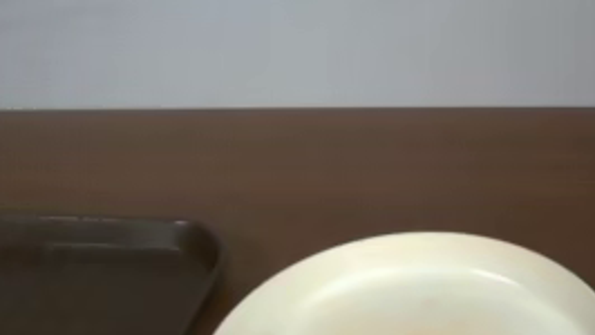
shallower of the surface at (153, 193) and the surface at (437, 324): The surface at (437, 324).
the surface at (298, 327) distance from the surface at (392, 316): 4.7 cm.
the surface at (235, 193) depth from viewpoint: 52.0 cm.
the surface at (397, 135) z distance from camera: 57.8 cm.
